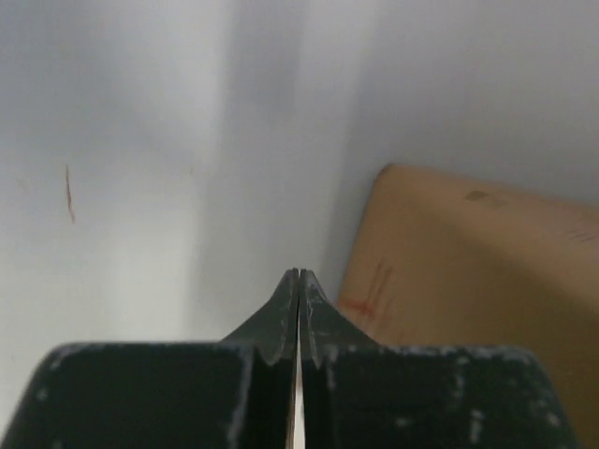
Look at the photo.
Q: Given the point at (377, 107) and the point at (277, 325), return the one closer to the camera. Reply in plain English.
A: It's the point at (277, 325).
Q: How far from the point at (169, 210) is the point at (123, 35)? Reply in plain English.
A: My estimate is 7.8 cm.
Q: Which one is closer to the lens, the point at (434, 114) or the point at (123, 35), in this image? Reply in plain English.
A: That's the point at (123, 35).
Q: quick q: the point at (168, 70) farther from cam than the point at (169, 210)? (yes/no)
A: no
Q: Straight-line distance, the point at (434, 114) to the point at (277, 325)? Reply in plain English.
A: About 16.3 cm.
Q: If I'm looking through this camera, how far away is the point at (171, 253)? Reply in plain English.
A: Estimated at 19.4 cm.
